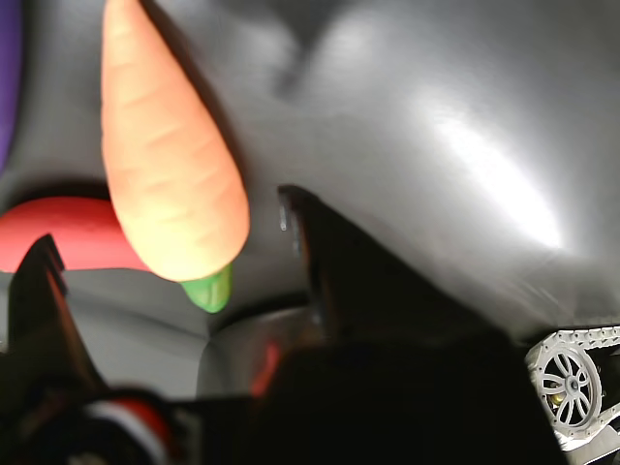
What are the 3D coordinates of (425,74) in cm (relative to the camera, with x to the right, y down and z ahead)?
(4.6, -5.9, 13.8)

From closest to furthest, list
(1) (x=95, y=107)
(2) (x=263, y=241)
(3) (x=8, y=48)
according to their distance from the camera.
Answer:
1. (3) (x=8, y=48)
2. (1) (x=95, y=107)
3. (2) (x=263, y=241)

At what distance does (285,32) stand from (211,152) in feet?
0.161

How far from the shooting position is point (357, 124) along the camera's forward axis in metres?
0.156

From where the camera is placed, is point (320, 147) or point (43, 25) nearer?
point (43, 25)

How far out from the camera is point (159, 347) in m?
0.315

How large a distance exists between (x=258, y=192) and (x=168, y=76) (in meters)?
0.076

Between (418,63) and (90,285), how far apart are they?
0.232 m

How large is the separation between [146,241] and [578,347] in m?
0.380

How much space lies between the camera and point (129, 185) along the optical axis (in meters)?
0.132

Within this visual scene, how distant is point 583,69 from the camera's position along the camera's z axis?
0.125 metres

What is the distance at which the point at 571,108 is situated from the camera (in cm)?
14.2

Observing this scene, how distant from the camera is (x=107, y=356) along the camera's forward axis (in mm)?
339

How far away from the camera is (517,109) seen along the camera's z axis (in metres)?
0.146

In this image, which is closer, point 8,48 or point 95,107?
point 8,48

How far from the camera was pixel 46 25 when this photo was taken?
11.4 cm

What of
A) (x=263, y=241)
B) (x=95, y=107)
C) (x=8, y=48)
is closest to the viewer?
(x=8, y=48)

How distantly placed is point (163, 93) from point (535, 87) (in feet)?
0.458

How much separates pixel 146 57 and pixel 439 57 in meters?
0.100

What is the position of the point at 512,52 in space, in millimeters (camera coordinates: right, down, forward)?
(79, -68, 126)

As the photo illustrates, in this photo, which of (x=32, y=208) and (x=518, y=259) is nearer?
(x=32, y=208)

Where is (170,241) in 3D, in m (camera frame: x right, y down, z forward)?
(-0.046, 0.002, 0.145)

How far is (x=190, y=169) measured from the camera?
0.446 ft
